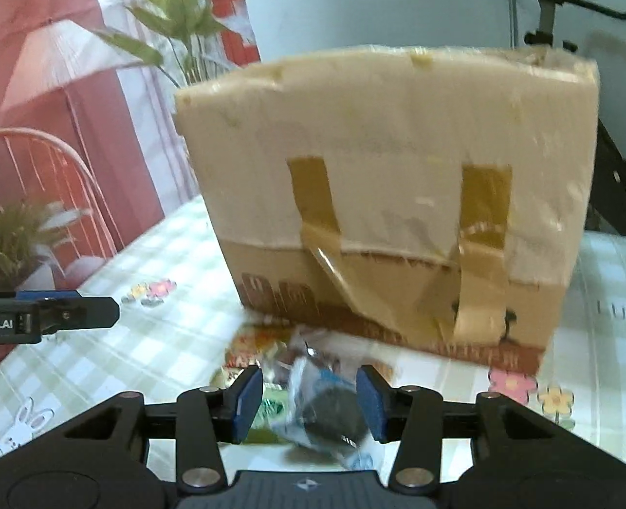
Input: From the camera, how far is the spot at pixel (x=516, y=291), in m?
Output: 0.197
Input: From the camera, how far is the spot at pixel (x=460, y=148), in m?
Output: 0.171
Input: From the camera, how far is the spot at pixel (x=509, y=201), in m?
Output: 0.172
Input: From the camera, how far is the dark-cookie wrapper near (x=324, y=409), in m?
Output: 0.220
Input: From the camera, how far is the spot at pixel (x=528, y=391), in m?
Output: 0.220
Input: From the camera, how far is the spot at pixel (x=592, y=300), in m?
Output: 0.273
